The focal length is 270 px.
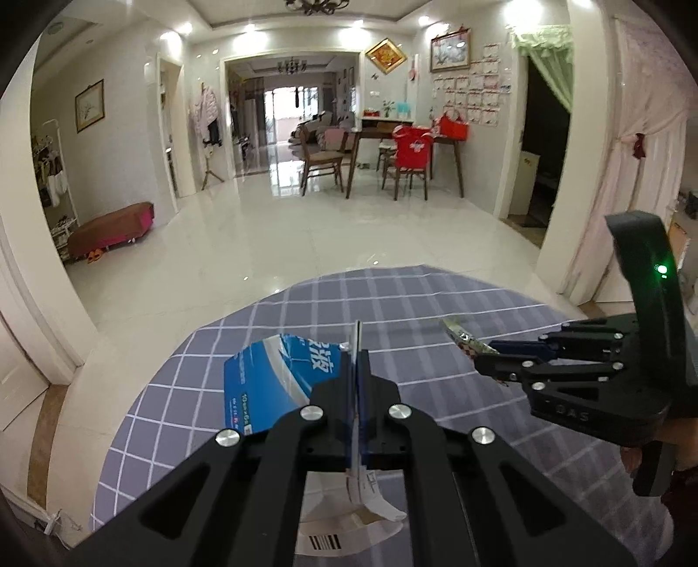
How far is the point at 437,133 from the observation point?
261.5 cm

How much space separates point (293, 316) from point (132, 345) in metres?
1.392

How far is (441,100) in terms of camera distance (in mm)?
2678

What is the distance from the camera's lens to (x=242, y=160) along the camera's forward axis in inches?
153.13

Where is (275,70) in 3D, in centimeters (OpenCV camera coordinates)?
(-139.8, -403.9, 354.2)

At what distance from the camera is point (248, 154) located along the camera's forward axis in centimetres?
407.3

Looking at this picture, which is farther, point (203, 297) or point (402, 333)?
point (203, 297)

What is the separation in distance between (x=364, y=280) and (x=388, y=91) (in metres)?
4.312

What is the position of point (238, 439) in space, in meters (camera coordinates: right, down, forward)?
(-0.033, 0.043, 0.064)

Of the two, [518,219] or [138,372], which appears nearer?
[138,372]

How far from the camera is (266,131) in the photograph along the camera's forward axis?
13.827 ft

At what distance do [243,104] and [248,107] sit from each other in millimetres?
130

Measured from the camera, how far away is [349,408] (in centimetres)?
8.6

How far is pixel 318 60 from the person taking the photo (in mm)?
3506

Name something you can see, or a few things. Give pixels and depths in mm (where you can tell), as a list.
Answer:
- low brown bench [111,227]
- dining table [374,134]: 2393 mm
- glossy white tile floor [332,236]: 1977 mm

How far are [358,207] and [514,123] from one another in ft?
5.803

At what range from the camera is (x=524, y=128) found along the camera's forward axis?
5.947ft

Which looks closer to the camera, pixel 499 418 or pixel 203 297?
pixel 499 418
